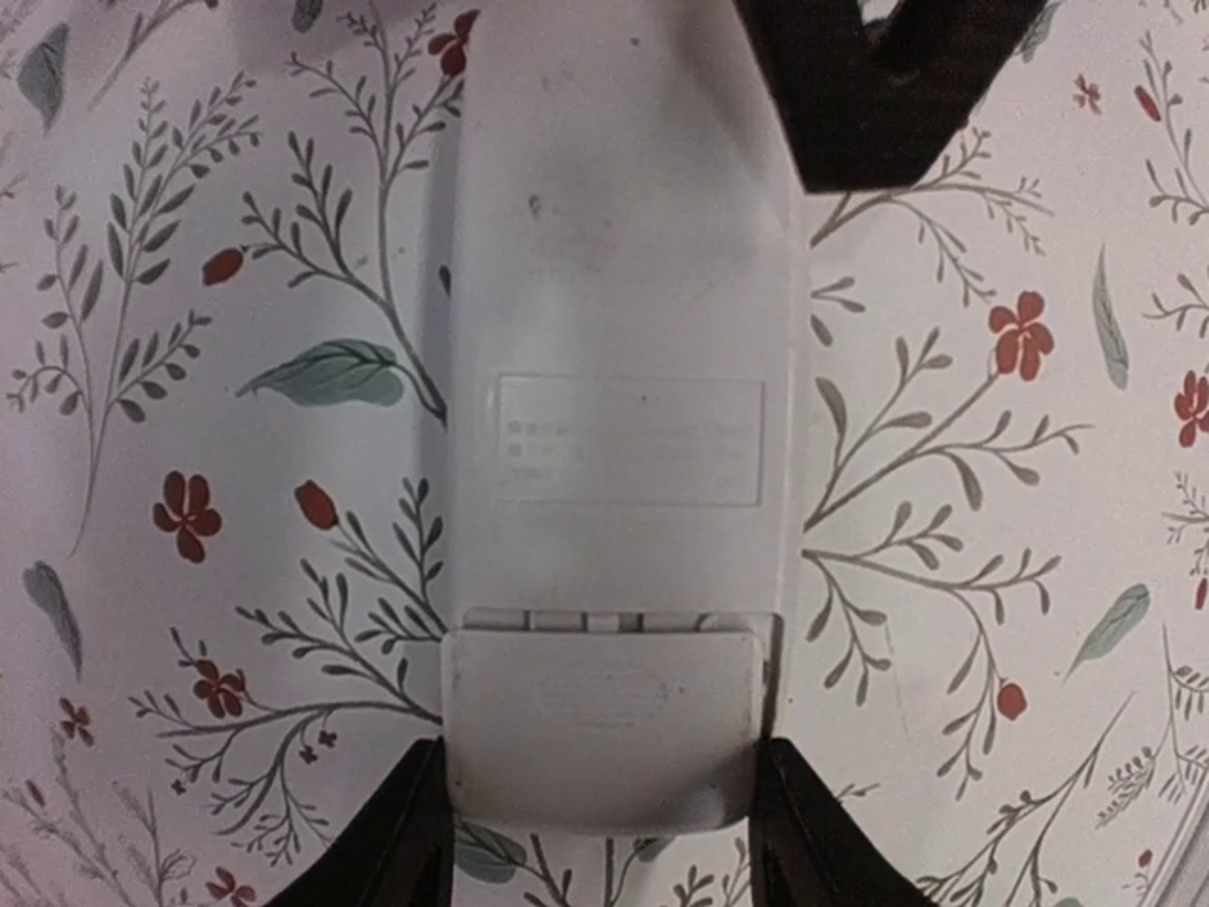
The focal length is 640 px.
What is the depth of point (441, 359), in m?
0.107
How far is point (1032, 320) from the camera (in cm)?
10.9
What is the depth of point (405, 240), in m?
0.106
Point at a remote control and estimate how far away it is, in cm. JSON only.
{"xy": [624, 378], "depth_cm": 8.7}
